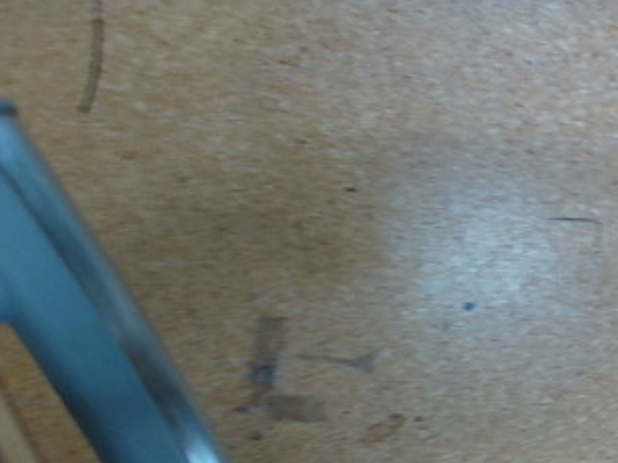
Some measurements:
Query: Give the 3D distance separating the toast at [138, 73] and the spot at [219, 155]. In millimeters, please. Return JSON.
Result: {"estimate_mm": null}
Query: Find the tabletop and give the pixel. Return JSON.
Result: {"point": [431, 175]}
